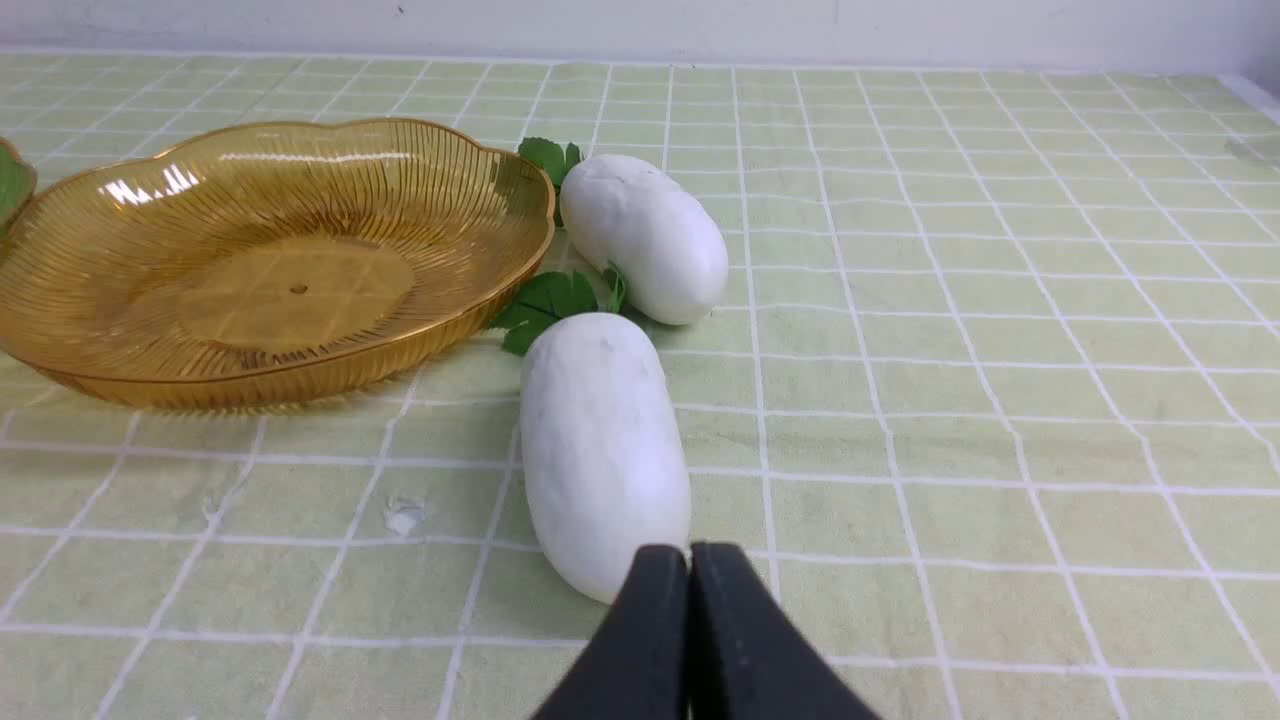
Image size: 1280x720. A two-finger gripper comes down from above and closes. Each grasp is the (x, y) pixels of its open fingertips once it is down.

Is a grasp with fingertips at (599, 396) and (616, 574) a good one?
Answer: No

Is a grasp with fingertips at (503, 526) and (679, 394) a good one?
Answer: Yes

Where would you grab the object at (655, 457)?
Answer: [[493, 479], [706, 452]]

